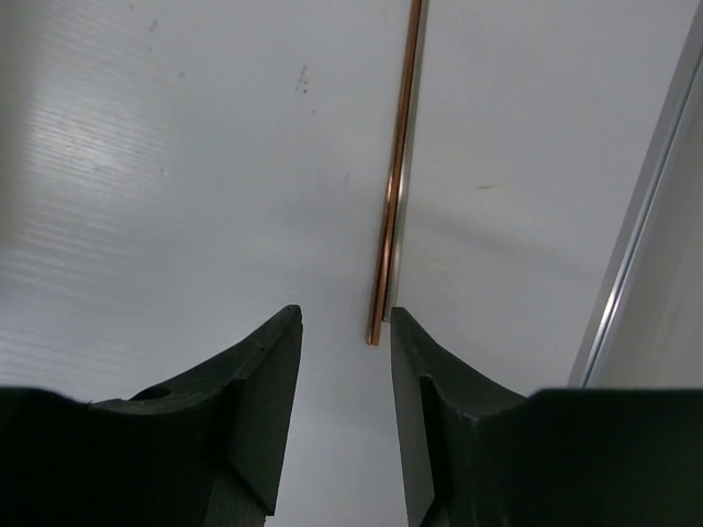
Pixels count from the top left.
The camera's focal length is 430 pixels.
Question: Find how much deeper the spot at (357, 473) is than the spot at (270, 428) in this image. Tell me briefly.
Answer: Roughly 16.3 cm farther from the camera.

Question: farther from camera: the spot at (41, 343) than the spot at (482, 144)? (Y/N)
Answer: N

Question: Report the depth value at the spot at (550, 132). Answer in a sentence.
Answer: That's 26.7 cm.

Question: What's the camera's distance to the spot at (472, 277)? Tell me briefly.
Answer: Roughly 26.6 cm.

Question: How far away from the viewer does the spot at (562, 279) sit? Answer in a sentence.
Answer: It's roughly 28.8 cm from the lens.

